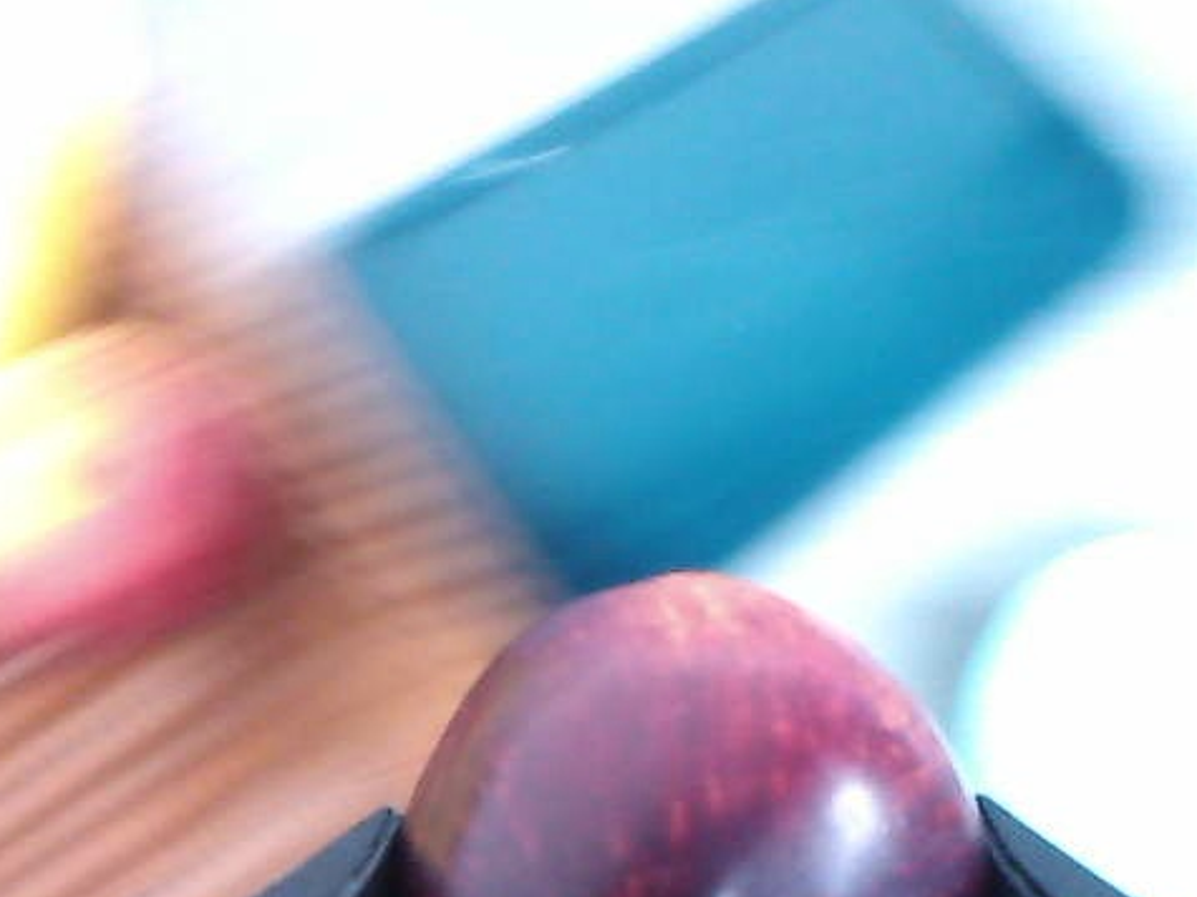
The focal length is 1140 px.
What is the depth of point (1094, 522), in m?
0.367
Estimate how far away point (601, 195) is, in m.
0.380
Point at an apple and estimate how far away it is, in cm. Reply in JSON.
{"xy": [696, 862], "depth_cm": 9.0}
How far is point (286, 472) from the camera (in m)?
0.334
